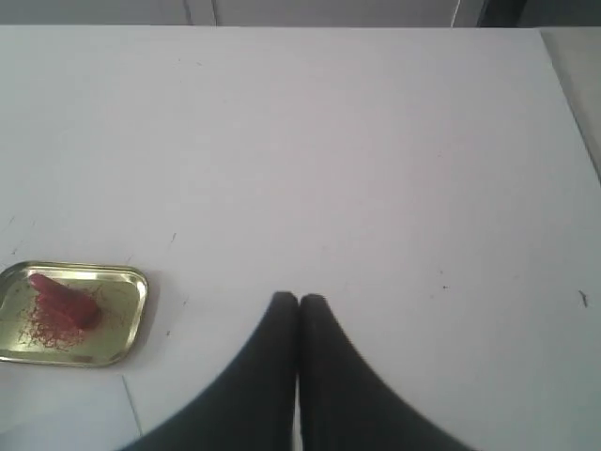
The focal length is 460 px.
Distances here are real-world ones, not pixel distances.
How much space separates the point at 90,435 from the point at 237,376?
339 mm

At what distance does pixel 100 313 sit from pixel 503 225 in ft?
1.19

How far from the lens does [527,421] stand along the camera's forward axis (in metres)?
0.34

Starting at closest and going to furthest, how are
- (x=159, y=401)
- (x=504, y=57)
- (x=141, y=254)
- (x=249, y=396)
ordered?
(x=249, y=396) → (x=159, y=401) → (x=141, y=254) → (x=504, y=57)

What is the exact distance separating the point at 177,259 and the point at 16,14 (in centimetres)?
53.2

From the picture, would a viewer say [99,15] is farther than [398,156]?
Yes

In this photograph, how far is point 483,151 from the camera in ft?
1.56

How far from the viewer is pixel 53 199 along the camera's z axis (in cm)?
46.2

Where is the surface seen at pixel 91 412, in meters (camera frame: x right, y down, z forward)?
(-0.157, 0.158, 0.354)

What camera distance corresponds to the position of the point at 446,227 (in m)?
0.43

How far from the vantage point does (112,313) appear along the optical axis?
15.42 inches

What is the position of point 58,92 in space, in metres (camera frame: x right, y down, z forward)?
(-0.282, -0.131, 0.547)

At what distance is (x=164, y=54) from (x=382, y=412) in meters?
0.58

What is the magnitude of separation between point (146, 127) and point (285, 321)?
0.46m

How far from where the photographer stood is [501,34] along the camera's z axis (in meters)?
0.58

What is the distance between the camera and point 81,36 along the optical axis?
23.85 inches

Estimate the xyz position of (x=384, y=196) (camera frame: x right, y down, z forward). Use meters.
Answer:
(0.083, -0.007, 0.449)

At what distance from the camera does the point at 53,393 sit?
363 mm

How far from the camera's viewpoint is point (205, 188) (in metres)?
0.46

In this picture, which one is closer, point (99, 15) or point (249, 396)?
point (249, 396)

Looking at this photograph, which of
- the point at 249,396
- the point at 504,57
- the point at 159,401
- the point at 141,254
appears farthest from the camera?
the point at 504,57

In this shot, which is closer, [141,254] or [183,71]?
[141,254]

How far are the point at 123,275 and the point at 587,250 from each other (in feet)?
1.34
